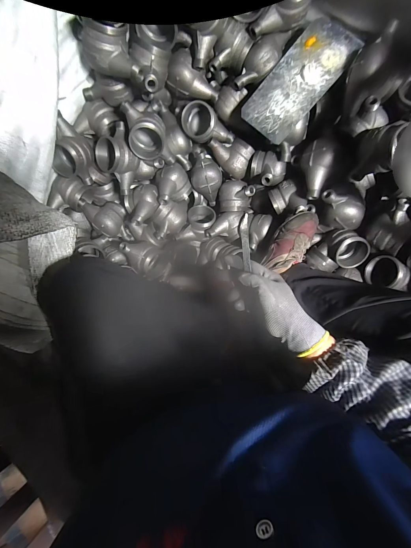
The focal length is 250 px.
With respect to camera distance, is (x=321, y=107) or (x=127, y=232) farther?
(x=127, y=232)

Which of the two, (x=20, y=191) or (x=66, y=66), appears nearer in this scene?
(x=20, y=191)

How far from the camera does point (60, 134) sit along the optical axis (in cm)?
54.5

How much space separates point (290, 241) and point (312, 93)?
11.64 inches

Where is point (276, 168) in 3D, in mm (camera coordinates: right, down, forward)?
(171, -255, 613)

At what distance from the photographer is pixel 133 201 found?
0.65 metres

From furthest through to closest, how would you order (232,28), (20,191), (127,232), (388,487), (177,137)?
(127,232), (177,137), (232,28), (20,191), (388,487)

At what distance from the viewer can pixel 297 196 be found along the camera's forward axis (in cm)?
58.8

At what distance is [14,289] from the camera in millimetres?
386

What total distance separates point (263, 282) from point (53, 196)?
1.848ft

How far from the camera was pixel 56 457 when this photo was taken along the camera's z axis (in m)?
0.37

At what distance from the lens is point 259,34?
0.50 meters

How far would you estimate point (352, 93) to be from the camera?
18.96 inches

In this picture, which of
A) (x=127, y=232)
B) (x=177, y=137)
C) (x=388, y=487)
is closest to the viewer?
(x=388, y=487)

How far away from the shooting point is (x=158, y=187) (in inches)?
25.47

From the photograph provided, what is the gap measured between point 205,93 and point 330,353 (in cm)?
58.2

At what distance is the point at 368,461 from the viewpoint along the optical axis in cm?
19.0

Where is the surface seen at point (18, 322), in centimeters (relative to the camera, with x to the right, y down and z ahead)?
(-26.7, 6.9, 36.1)

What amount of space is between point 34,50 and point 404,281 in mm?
797

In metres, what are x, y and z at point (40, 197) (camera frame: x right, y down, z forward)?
(-0.300, -0.139, 0.459)

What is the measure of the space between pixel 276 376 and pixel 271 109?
57.7 centimetres

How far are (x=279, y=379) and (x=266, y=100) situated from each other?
0.61m
